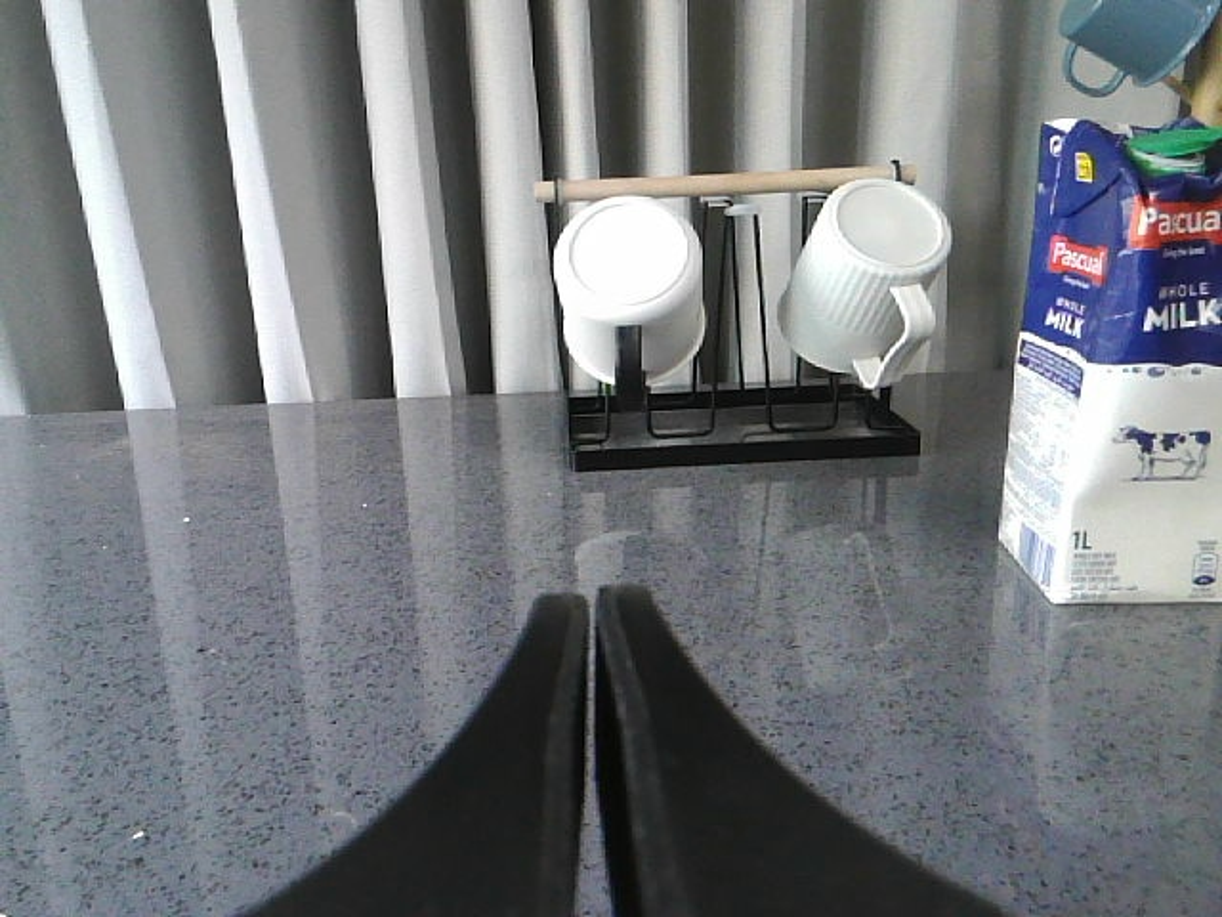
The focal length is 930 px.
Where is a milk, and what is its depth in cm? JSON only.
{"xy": [1127, 365], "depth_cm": 37.3}
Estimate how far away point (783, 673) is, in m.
0.37
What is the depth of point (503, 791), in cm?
7.1
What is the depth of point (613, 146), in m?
0.75
